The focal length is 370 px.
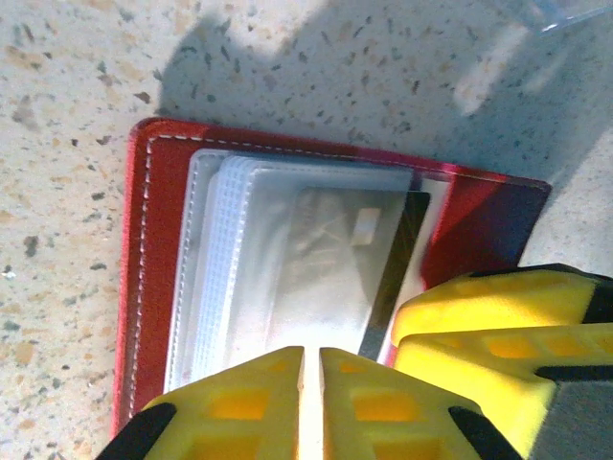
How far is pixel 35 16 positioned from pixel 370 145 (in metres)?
0.08

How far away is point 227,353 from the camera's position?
0.300 feet

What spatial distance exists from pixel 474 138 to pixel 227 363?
0.374 ft

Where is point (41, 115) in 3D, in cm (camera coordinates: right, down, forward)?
(-4.6, -2.0, 6.4)

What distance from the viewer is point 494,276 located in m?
0.14

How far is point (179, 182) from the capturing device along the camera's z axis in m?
0.08

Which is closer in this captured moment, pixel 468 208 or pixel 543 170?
pixel 468 208

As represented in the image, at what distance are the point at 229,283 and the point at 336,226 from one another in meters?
0.03

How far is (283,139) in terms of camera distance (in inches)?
3.50

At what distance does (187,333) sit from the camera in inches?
3.56

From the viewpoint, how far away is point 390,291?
0.408 ft

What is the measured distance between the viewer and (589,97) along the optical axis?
17.5 centimetres

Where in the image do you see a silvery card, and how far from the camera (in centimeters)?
[330, 264], 10.0 centimeters

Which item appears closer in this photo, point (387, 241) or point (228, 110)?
point (228, 110)

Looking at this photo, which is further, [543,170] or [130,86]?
[543,170]

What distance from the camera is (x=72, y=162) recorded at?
6.9 cm

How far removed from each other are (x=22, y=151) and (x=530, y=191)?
0.590 ft

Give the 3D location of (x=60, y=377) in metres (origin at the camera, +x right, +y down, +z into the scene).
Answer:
(-0.056, 0.034, 0.084)
